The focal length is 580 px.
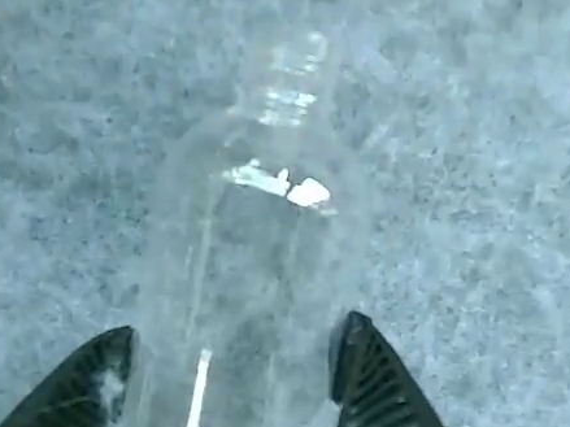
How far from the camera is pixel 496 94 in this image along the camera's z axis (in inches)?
5.35

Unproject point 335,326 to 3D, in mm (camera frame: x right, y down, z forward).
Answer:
(11, 25, 130)

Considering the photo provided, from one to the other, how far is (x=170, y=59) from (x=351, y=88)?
0.040 m

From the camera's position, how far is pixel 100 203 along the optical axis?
126mm

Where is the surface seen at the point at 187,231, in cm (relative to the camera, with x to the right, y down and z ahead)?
(-2.1, 0.4, 12.6)

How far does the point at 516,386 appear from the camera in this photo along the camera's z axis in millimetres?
146

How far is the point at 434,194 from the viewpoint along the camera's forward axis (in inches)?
5.40

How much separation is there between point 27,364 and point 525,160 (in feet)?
0.402

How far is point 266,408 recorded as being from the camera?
13.2cm

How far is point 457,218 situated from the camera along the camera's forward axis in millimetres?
139

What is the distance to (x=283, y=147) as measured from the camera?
128 millimetres

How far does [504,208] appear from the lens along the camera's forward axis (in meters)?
0.140

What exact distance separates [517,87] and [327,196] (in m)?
0.050
